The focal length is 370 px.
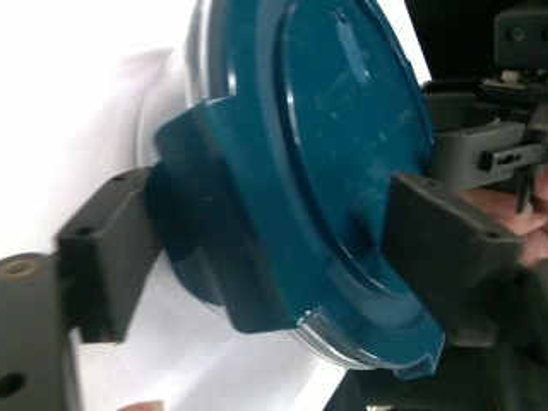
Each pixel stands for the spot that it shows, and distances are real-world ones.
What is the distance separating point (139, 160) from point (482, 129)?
0.135 m

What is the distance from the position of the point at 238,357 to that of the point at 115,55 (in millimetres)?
128

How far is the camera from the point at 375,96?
131mm

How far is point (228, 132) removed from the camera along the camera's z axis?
7.3 centimetres

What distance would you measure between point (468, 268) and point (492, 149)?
0.102m

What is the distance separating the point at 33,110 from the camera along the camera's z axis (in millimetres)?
109

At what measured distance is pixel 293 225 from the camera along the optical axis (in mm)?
81

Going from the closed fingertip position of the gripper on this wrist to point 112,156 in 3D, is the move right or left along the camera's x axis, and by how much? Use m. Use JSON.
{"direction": "left", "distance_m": 0.054}

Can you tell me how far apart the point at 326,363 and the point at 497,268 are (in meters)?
0.143

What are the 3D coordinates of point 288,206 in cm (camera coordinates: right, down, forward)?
(0.3, 0.0, 8.1)

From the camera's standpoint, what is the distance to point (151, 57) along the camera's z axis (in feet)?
0.493

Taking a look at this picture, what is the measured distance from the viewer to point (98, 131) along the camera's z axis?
12.5 centimetres

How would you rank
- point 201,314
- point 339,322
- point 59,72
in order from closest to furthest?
point 339,322, point 59,72, point 201,314

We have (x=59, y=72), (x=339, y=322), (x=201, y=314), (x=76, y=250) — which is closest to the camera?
(x=76, y=250)

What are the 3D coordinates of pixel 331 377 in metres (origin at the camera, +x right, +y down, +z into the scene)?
(0.030, 0.090, 0.196)

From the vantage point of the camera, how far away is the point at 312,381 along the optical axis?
0.601 feet

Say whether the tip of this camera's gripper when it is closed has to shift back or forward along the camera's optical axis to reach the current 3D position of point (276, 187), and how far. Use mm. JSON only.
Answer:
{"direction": "back", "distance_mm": 28}

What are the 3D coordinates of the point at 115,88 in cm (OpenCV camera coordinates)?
(-5.9, -4.4, 13.4)

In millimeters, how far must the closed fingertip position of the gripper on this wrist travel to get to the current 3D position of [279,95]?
30

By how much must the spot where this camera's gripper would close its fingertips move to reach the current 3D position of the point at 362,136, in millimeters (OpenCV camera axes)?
(30, -16, 6)

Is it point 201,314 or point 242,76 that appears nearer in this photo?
point 242,76

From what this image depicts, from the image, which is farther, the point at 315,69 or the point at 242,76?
the point at 315,69

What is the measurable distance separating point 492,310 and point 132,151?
0.116m

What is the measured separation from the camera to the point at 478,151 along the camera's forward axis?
15.4cm

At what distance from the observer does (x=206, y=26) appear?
0.269 feet

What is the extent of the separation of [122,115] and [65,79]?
0.071 ft
